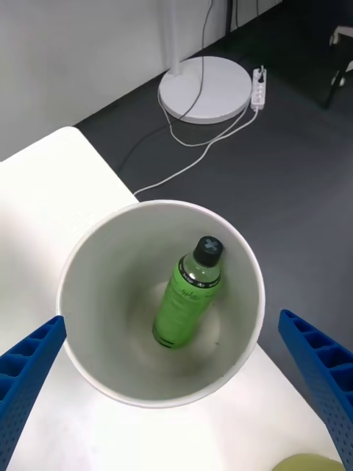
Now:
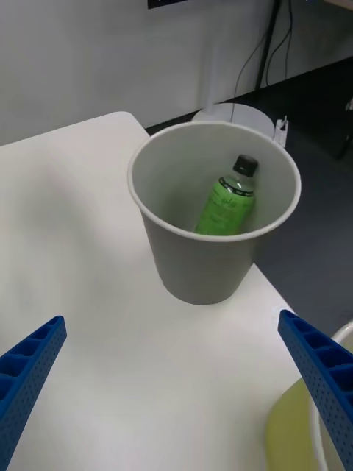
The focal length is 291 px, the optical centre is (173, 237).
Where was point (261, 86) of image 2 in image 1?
[231, 29]
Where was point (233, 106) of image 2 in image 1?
[202, 60]
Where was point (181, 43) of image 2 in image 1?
out of view
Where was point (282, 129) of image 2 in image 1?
[260, 80]
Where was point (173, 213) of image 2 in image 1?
[134, 286]
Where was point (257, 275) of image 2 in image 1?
hidden
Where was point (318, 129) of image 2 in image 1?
[299, 74]
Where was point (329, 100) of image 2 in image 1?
[310, 33]
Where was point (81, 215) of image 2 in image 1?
[40, 281]
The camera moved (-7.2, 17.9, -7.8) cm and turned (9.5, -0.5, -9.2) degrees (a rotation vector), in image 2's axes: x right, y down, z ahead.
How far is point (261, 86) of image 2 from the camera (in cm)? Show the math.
Match in image 1: (231, 29)
Lens distortion: too large to triangulate
Depth ≈ 228.7 cm
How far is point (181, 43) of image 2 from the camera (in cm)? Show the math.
Match in image 1: out of view, so can't triangulate
Depth ≈ 167.4 cm
